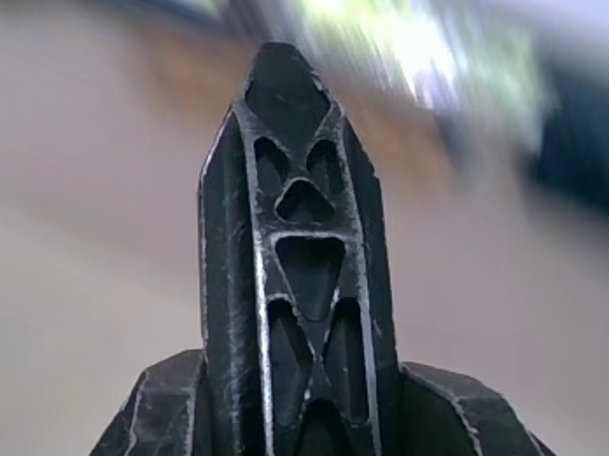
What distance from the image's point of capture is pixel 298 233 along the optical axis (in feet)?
0.30

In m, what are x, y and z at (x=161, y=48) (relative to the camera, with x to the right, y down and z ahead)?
(-0.082, -0.102, 0.399)

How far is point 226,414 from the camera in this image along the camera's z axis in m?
0.08

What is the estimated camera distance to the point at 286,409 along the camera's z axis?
0.08 meters

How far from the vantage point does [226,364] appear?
8.5 centimetres

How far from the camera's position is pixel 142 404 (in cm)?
7.4

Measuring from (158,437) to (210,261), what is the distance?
0.03 metres

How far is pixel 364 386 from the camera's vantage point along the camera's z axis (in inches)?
3.43

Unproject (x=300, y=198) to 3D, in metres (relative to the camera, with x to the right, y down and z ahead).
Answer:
(-0.001, -0.004, 0.098)

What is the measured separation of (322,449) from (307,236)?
2.8 centimetres

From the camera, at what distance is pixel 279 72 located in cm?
10.3

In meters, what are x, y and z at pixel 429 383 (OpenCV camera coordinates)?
(0.015, 0.019, 0.084)

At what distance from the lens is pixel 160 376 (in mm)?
81

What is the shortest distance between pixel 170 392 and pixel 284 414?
15 millimetres

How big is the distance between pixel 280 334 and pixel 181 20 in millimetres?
394

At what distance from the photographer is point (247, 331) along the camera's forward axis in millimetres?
86

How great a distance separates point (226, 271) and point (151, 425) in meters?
0.03
